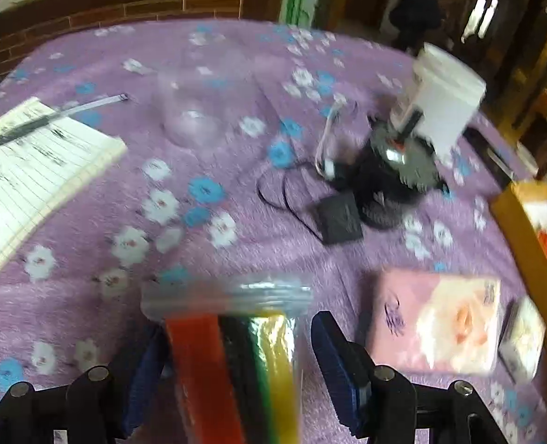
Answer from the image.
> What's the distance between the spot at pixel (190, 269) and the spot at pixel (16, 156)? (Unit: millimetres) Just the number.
198
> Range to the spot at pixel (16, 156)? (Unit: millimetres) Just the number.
172
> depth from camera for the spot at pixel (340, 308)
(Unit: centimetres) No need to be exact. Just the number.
16
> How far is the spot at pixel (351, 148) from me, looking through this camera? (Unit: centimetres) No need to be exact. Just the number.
25
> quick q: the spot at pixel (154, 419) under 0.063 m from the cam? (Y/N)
N.
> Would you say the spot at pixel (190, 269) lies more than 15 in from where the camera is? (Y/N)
N.
